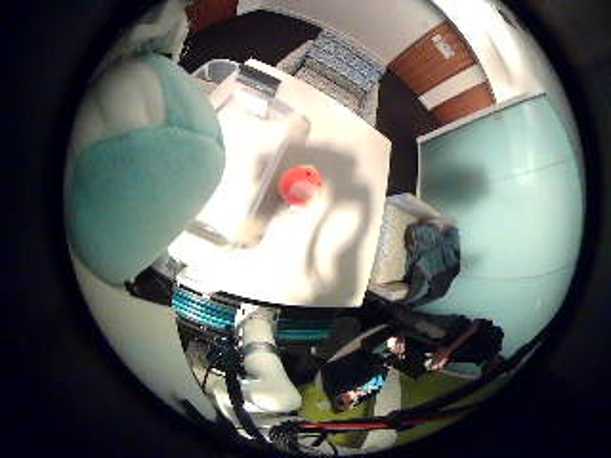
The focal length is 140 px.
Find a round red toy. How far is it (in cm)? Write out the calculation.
Location: (300, 182)
Endpoints: (283, 196), (315, 169)
Size in the image = √((315 - 283)² + (196 - 169)²) = 42 px
Real size ≈ 11.3 cm
Depth = focal length · real size / size in the image = 140 · 11.3 / 42 = 37.7 cm
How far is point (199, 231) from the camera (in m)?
0.261
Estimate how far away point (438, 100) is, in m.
2.897
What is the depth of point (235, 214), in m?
0.307
